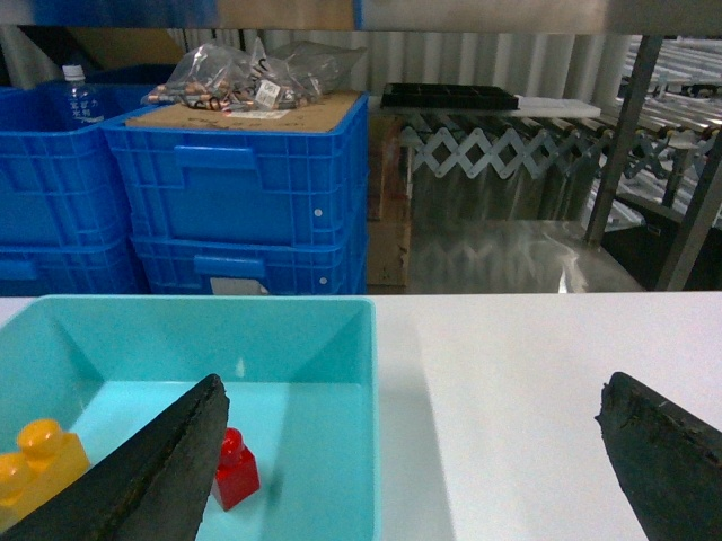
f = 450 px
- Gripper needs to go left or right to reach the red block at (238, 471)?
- Should be left.
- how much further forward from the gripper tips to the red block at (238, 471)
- I'd say 5.6 in.
